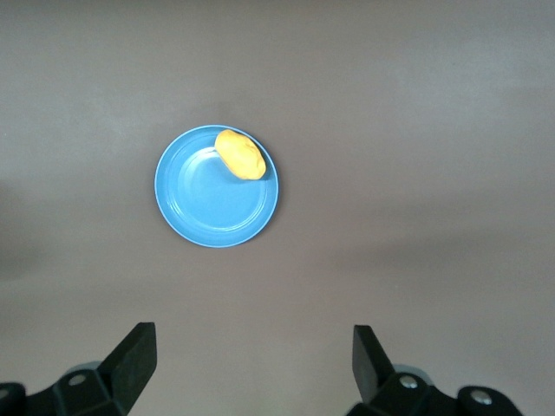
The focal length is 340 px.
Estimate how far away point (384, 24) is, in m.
0.522
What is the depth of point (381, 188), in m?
0.565
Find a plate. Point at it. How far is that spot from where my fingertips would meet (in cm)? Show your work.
Where the fingertips would meet: at (257, 331), depth: about 16.4 cm
Plate: at (214, 208), depth: about 55.9 cm
Ahead = object depth - fingertip depth = 55.9 - 16.4 = 39.5 cm
Right of the fingertips: about -9.7 cm
Down from the fingertips: about -6.1 cm
Straight-line distance = sqrt(ahead^2 + right^2 + down^2) = sqrt(39.5^2 + (-9.7)^2 + (-6.1)^2) = 41.1 cm
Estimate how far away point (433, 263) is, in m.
0.589
